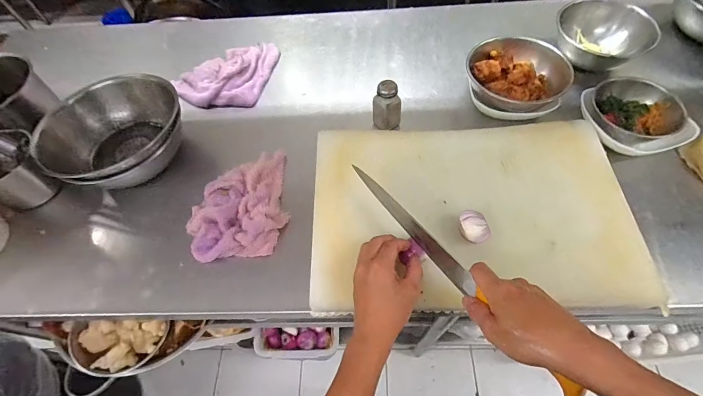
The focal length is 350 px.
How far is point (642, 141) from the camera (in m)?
0.56
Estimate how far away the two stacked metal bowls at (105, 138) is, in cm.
59.8
